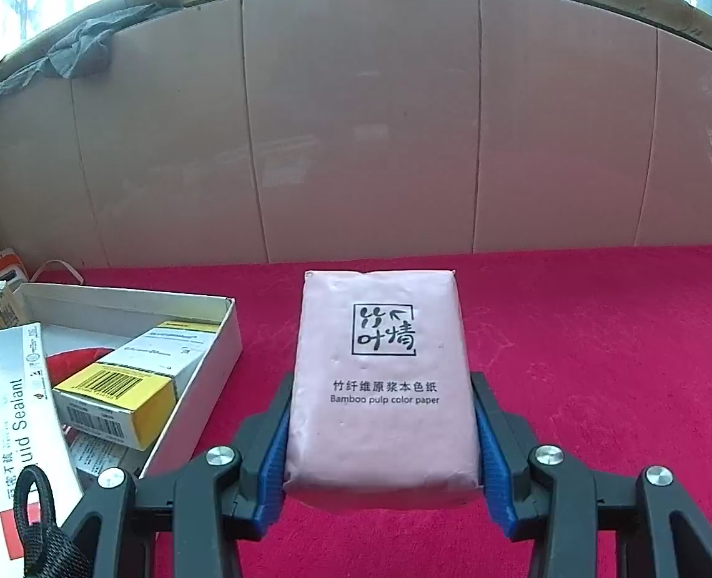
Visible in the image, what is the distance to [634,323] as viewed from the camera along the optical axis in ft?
0.754

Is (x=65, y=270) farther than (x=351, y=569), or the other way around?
(x=65, y=270)

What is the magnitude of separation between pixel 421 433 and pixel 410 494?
0.014 metres

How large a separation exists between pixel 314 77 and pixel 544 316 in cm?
25.4

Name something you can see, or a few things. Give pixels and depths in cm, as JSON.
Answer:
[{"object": "red cloth", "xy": [605, 371], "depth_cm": 19.7}]

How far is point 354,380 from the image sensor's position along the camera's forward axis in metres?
0.088

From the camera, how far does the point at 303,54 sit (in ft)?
0.856

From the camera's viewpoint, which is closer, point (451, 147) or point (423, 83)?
point (423, 83)

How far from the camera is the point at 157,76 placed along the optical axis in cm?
26.5

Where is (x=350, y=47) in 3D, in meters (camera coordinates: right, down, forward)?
(-0.007, -0.188, 0.258)

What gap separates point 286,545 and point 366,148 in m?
0.281

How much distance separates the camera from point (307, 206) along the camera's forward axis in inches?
12.87

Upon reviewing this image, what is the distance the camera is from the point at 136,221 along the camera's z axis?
0.336 meters

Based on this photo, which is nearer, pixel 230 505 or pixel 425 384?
pixel 230 505

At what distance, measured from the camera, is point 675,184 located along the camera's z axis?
29.3cm

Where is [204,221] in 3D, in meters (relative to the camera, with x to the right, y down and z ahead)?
(-0.142, -0.062, 0.335)

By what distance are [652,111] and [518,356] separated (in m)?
0.286

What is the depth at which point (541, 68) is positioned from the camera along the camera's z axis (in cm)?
25.5
